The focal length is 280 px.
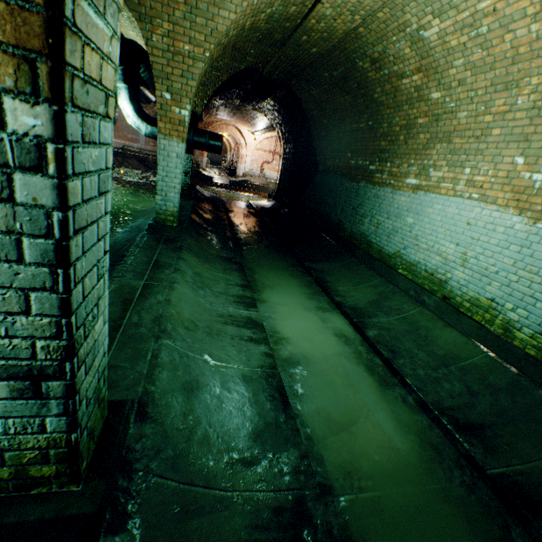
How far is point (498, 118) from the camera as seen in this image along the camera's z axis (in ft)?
13.3

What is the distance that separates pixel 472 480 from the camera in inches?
99.7

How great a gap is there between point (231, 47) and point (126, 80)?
4.46 metres

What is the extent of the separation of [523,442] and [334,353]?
2.08 m

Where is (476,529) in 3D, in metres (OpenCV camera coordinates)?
(1.58, 1.99, 2.15)

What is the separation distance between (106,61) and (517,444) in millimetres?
4309

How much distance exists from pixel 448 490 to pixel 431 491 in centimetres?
18

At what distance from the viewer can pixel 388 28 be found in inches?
188

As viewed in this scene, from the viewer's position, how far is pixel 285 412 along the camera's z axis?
264 cm

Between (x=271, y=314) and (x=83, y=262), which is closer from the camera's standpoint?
(x=83, y=262)

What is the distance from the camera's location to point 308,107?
9.95m

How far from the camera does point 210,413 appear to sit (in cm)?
233

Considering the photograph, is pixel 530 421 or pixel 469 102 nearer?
pixel 530 421

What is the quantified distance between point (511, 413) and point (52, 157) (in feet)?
14.6

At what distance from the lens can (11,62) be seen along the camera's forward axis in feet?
2.18

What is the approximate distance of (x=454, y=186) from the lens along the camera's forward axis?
4828mm

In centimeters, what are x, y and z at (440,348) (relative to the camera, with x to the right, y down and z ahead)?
(249, 115, 412)

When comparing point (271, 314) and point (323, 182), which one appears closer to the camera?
point (271, 314)

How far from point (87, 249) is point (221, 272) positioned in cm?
436

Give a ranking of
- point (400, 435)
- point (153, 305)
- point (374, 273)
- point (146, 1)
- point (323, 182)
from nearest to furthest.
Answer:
1. point (400, 435)
2. point (153, 305)
3. point (146, 1)
4. point (374, 273)
5. point (323, 182)

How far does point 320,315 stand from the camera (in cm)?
493

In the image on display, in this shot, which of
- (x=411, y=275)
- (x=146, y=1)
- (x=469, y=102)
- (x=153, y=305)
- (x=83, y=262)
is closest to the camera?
(x=83, y=262)

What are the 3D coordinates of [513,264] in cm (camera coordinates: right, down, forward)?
(330, -8, 384)
